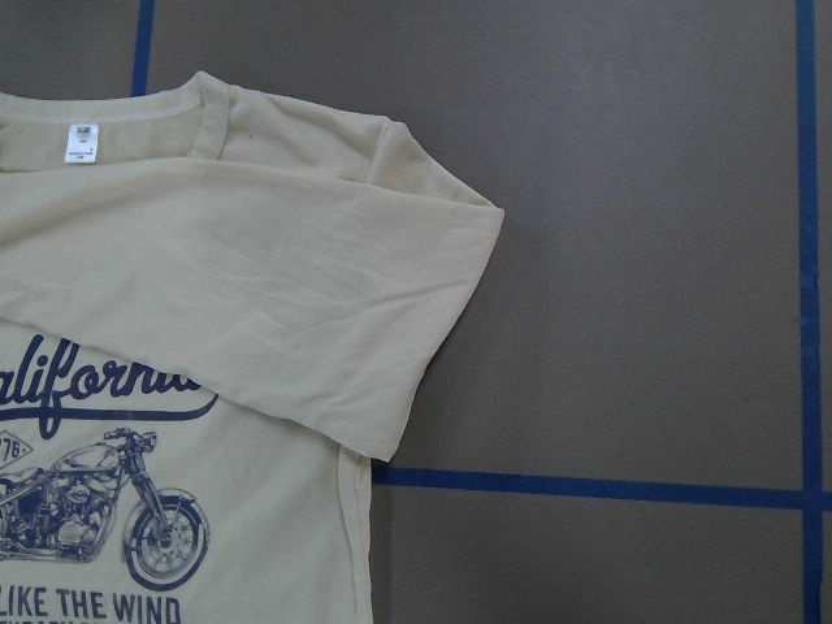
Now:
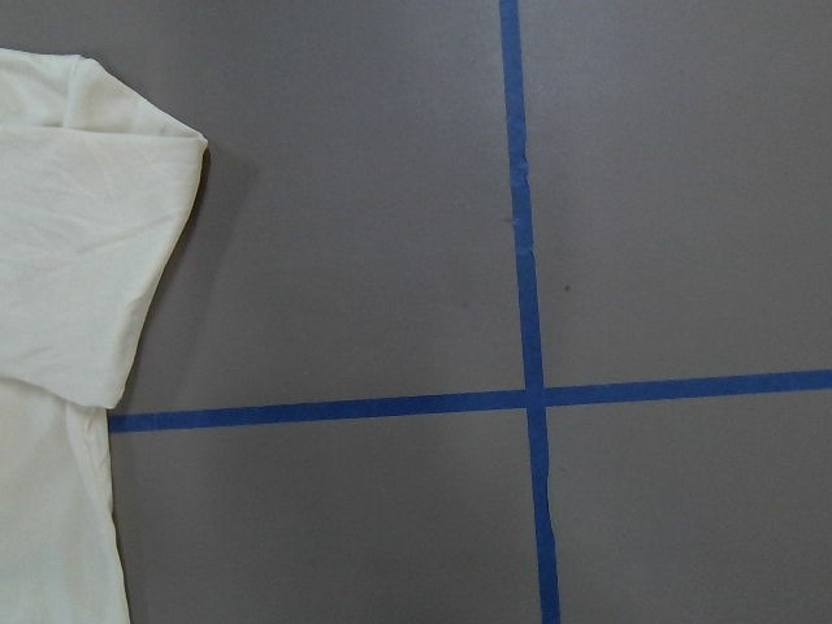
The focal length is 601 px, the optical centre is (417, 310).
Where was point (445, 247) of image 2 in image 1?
[728, 339]
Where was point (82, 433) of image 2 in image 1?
[353, 482]
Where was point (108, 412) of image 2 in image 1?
[374, 464]
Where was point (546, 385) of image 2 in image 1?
[825, 489]
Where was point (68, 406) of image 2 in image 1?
[341, 453]
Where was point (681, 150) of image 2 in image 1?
out of view
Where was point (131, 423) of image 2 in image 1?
[394, 476]
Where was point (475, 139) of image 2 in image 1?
[765, 237]
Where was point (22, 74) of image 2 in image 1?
[320, 128]
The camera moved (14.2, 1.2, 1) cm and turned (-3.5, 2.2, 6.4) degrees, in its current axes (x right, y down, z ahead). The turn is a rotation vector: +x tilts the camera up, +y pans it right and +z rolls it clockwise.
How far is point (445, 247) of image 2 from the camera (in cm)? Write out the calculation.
In image 1: (728, 339)
Lens distortion: small
With the camera's turn undone = (728, 339) rotated by (3.5, -2.2, -6.4) degrees = (699, 269)
Shift in x = 699 - 445 = 254 px
Pixels from centre = 699 - 417 = 282 px
Depth = (focal length * move right - pixels from centre * move ahead) / shift = (601 * 14.2 - 282 * 1) / 254 = (8534.2 - 282) / 254 = 8252.2 / 254 = 32.5 cm
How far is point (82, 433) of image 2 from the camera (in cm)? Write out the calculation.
In image 1: (353, 482)
Lens distortion: small
With the camera's turn undone = (353, 482) rotated by (3.5, -2.2, -6.4) degrees = (348, 451)
Shift in x = 348 - 82 = 266 px
Pixels from centre = 348 - 417 = -69 px
Depth = (focal length * move right - pixels from centre * move ahead) / shift = (601 * 14.2 - (-69) * 1) / 266 = (8534.2 - (-69)) / 266 = 8603.2 / 266 = 32.3 cm
